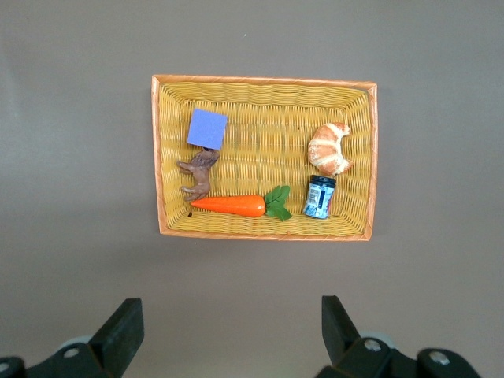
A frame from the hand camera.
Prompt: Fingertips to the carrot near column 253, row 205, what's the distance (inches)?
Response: 16.6

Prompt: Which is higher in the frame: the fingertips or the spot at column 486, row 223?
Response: the spot at column 486, row 223

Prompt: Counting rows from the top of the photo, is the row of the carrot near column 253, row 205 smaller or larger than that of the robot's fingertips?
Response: smaller

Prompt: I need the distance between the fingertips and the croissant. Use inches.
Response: 17.3

